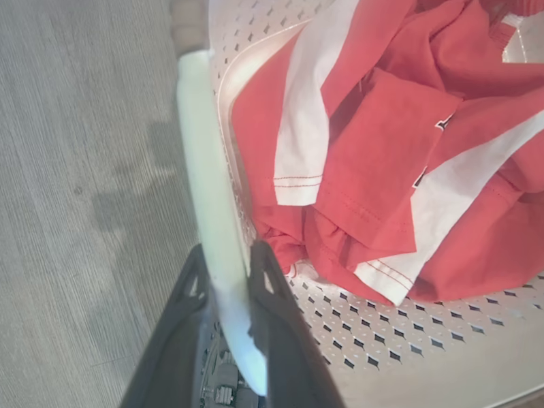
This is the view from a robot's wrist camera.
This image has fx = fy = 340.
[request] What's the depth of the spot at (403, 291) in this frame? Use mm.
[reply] About 212 millimetres.
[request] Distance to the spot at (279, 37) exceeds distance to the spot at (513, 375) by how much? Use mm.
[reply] About 48 millimetres.
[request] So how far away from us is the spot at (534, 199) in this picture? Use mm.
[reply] About 228 millimetres.
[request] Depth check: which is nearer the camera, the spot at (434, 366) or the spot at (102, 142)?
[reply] The spot at (434, 366).
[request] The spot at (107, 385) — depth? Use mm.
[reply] About 426 millimetres.
